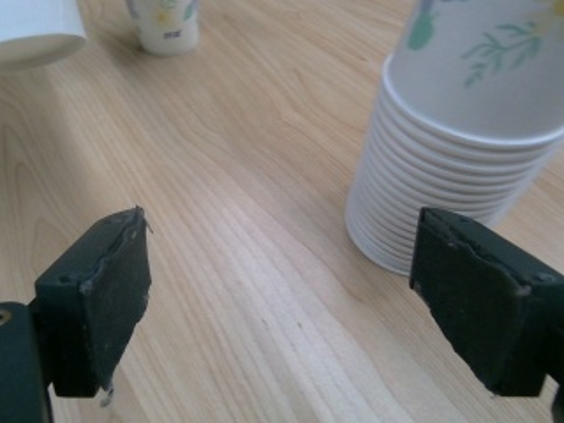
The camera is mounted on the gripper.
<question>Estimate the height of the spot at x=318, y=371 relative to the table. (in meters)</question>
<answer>0.000 metres.</answer>
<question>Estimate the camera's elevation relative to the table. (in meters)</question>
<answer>0.185 metres.</answer>
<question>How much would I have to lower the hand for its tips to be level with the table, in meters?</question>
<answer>0.090 metres.</answer>
